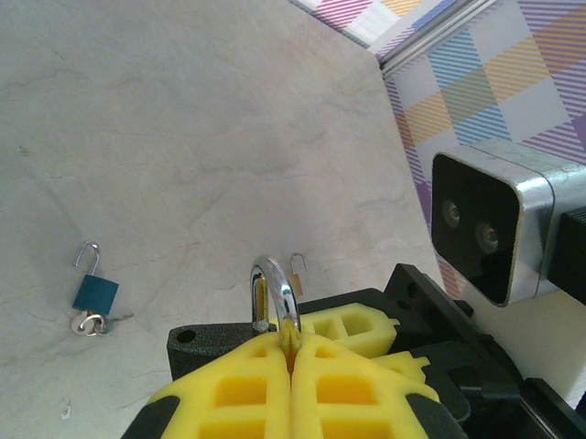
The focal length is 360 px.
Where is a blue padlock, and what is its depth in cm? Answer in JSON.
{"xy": [96, 293], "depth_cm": 25.9}
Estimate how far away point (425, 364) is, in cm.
11.2
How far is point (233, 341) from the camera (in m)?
0.10
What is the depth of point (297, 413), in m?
0.06
